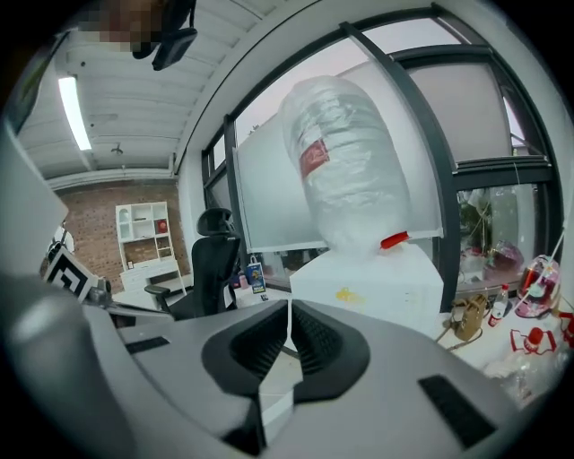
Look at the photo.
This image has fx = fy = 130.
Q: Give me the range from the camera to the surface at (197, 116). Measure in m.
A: 1.339 m.
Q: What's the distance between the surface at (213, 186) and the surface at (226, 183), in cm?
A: 44.8 cm.
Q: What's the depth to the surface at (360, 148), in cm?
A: 21.1 cm.
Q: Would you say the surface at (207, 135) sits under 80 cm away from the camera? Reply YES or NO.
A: NO.
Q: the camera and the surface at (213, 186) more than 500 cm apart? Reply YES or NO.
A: NO.
